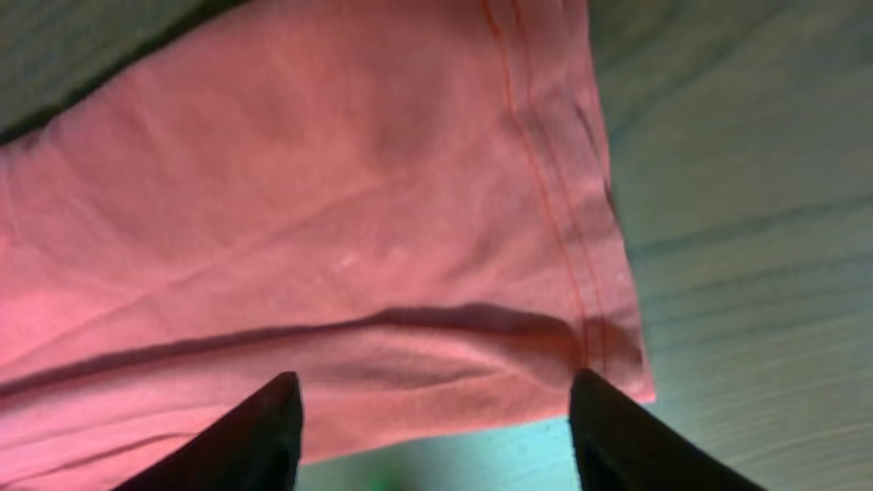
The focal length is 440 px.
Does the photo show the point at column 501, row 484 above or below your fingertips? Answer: below
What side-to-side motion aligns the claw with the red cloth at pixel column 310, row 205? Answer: 4.2 centimeters left
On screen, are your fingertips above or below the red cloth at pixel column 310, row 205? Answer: below
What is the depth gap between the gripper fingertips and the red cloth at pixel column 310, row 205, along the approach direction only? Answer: 7.0 centimeters
